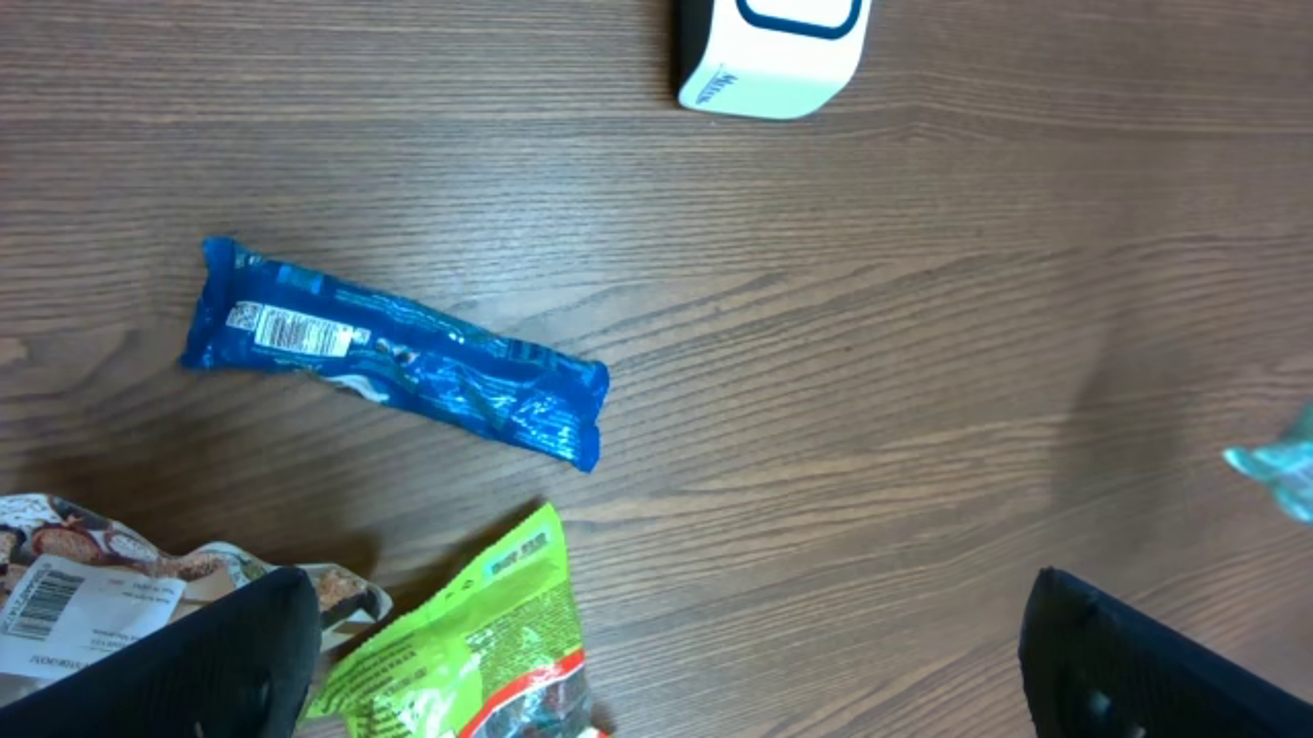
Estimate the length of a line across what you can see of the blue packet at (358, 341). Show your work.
Physical size: about 18.7 cm
Edge pixels: (200, 300), (601, 405)
Size in pixels = sqrt((601 - 200)^2 + (405 - 300)^2) = 415 px
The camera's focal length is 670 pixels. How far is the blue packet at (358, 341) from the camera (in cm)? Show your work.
Depth = focal length * physical size / size in pixels = 670 * 18.7 / 415 = 30.2 cm
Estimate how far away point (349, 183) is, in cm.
32.1
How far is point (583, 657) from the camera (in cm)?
35.7
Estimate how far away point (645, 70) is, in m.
0.372
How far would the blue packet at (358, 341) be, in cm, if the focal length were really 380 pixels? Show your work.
Depth = focal length * physical size / size in pixels = 380 * 18.7 / 415 = 17.1 cm
